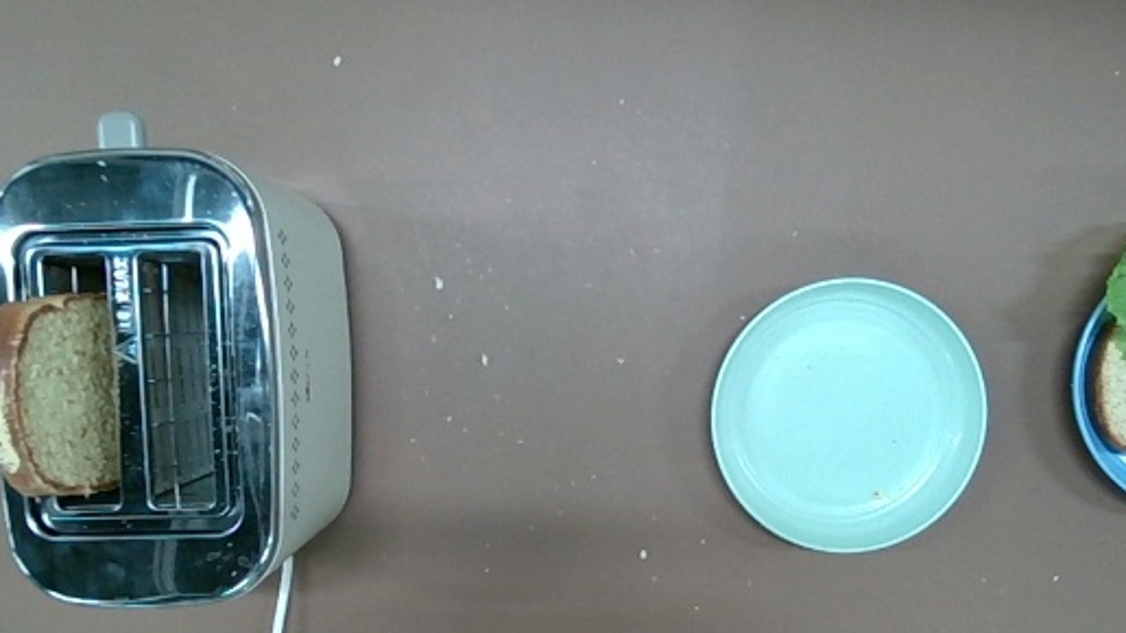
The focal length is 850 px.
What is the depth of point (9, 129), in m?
0.622
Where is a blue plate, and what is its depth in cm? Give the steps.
Position in the image: (852, 411)
Edges: (712, 415), (985, 415)
Apparent size = 985 - 712 = 273 px
Physical size ≈ 19.8 cm
Depth = focal length · physical size / apparent size = 850 · 19.8 / 273 = 61.6 cm
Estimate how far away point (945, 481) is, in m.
0.616
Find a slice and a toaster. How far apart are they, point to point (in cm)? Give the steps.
Slice: at (51, 345), depth ≈ 42.5 cm
Toaster: at (217, 265), depth ≈ 44.4 cm
Offset across the image ≈ 8.9 cm
Depth offset = 44.4 - 42.5 = 1.9 cm
Straight-line distance = √(offset across the image² + depth offset²) = √(8.9² + 1.9²) = 9.1 cm
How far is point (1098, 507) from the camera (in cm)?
63.2
